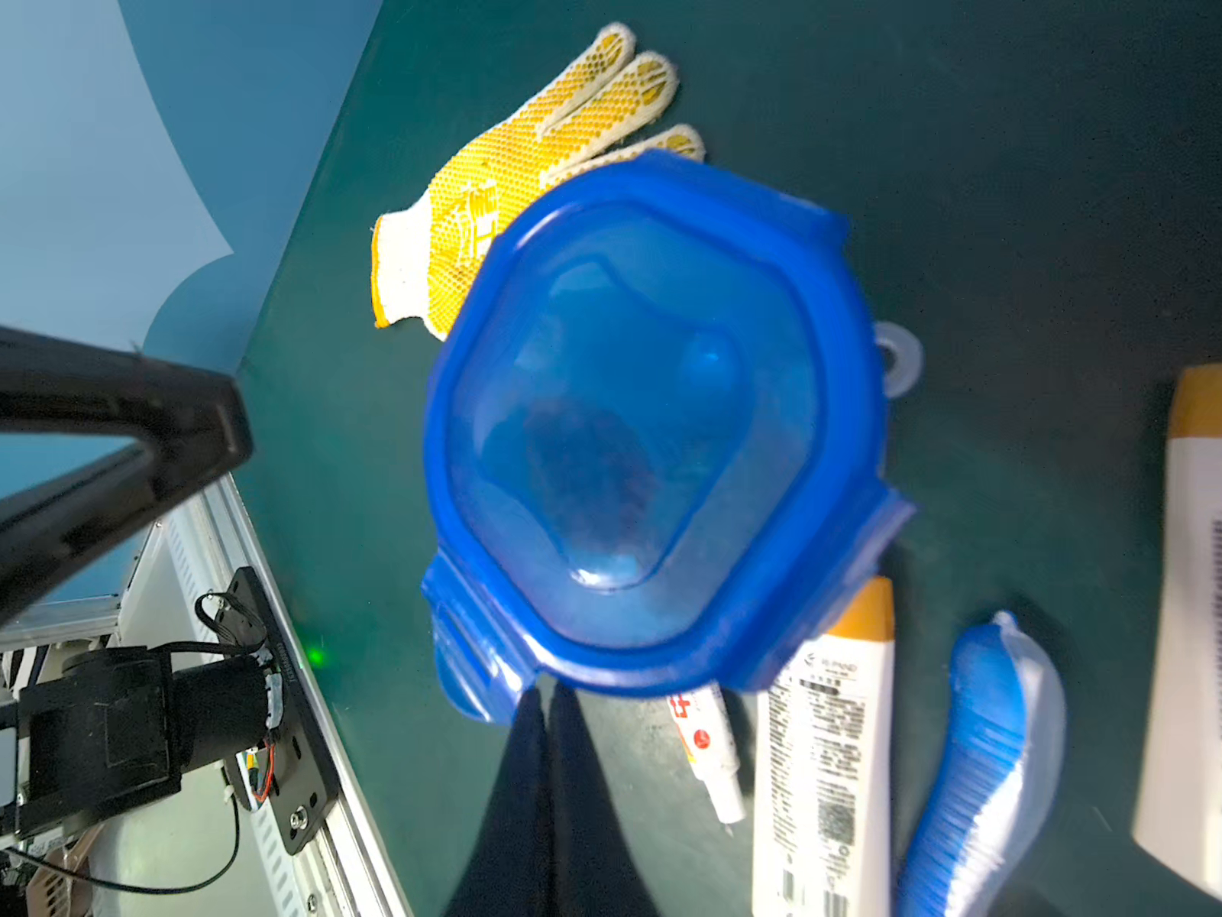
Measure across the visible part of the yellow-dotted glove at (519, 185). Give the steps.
Real span: about 23.2 cm
Opposite edges: (372, 288), (676, 77)
Apparent span = sqrt((676 - 372)^2 + (288 - 77)^2) = 370 px
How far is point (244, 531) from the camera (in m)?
0.464
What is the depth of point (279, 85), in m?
0.430
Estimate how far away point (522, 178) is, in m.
0.299
